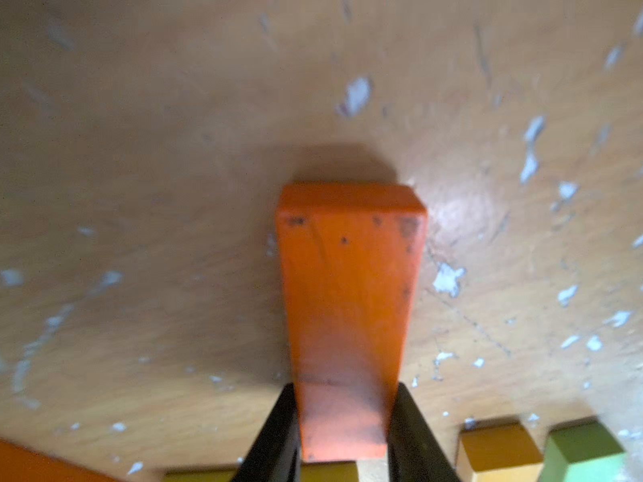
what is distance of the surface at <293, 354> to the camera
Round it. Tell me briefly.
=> Close to 3 inches.
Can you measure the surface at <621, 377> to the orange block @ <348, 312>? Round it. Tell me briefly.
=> ~5 inches
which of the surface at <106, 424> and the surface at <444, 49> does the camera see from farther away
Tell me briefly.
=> The surface at <106, 424> is further.
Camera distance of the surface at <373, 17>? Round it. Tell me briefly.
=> It's roughly 2 inches from the lens.
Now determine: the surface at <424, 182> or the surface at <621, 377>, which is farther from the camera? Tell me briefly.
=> The farther one is the surface at <621, 377>.
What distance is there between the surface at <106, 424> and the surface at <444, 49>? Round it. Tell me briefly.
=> Just about 6 inches.
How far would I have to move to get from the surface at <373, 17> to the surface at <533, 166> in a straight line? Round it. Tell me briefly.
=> 2 inches or so.
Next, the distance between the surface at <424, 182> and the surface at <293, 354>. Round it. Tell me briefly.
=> approx 2 inches
